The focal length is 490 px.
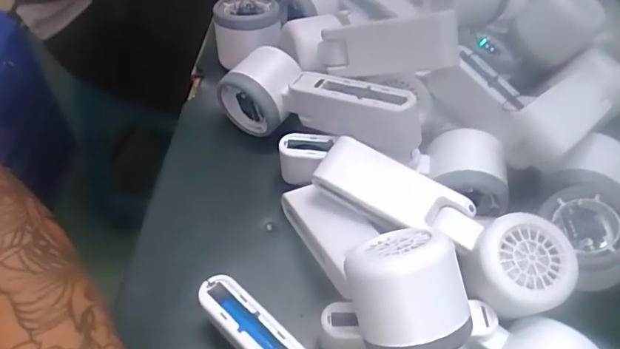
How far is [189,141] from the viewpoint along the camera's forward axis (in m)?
0.395

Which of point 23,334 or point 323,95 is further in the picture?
point 323,95

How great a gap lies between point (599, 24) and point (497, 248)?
236 mm

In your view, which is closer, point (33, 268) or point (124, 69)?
point (33, 268)

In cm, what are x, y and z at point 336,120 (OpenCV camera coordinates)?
(1.9, -3.9, 36.0)

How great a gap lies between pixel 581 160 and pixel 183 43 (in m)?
0.541

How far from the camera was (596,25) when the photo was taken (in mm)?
396

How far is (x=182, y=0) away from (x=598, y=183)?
0.472m

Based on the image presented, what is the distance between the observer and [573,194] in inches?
12.95

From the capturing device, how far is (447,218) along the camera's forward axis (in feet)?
1.029

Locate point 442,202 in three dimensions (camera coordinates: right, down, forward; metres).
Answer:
(0.083, 0.018, 0.310)

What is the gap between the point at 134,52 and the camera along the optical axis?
770mm

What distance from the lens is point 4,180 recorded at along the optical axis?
0.978 ft

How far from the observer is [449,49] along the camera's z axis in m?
0.330

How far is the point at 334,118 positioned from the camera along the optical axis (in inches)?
14.17

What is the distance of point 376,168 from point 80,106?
0.769 meters

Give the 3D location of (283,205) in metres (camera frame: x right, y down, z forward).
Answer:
(-0.019, 0.023, 0.362)

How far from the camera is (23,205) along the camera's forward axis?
0.963 ft

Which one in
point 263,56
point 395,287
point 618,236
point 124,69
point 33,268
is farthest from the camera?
point 124,69

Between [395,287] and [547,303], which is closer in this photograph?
[395,287]

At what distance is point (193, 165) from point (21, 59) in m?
0.684

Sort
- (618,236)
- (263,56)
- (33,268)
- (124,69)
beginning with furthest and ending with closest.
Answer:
1. (124,69)
2. (263,56)
3. (618,236)
4. (33,268)

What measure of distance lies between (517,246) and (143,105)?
2.361 feet
